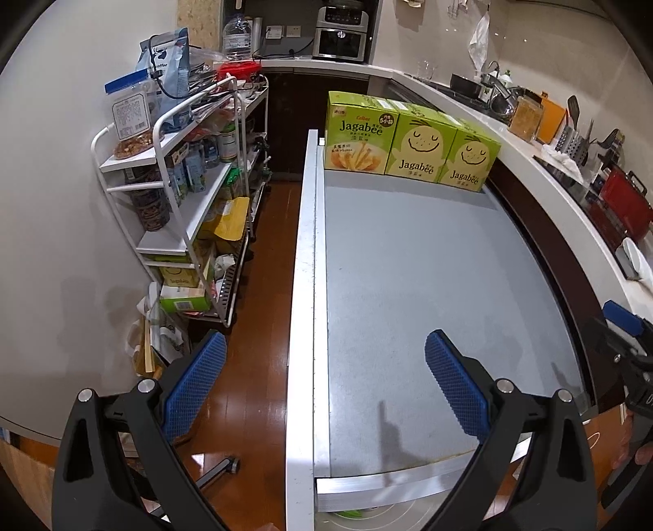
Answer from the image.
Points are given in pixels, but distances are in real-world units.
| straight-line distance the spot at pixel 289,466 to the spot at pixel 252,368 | 79.6 centimetres |
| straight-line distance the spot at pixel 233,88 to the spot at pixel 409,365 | 87.1 centimetres |
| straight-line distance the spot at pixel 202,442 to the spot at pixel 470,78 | 198.5 centimetres |
